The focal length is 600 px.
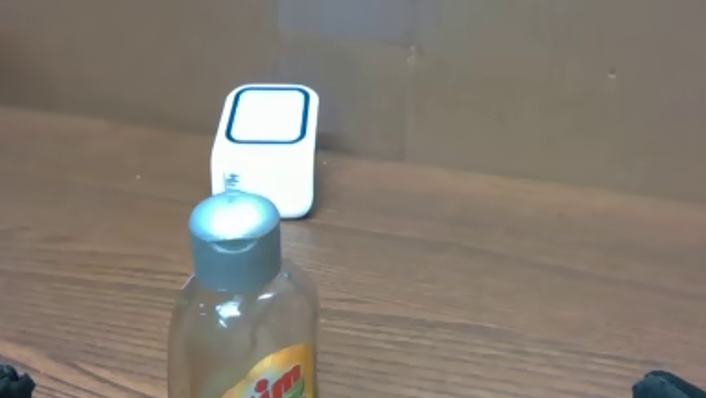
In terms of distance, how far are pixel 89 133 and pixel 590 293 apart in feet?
1.93

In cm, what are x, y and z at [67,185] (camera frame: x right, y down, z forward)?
(-28.5, -1.4, 59.1)

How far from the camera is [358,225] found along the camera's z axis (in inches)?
20.74

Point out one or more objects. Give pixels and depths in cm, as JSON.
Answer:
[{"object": "bottle", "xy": [247, 386], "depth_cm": 21.9}]

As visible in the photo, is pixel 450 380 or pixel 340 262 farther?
pixel 340 262

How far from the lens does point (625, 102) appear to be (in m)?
0.56

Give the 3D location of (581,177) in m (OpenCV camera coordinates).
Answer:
(0.230, -0.022, 0.604)

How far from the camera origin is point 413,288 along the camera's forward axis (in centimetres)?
44.5

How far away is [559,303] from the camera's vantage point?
0.43 metres

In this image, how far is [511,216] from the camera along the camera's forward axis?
54.5cm

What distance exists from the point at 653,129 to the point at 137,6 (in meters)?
0.58

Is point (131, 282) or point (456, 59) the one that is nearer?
point (131, 282)

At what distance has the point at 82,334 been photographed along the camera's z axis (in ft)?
1.28

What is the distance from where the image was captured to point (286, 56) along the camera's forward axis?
2.153ft

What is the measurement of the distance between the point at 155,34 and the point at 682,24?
0.56m

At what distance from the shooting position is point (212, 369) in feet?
0.71

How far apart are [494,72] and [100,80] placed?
50.2 centimetres

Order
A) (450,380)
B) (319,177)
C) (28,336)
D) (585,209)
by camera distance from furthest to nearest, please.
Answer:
(319,177) > (585,209) > (28,336) > (450,380)
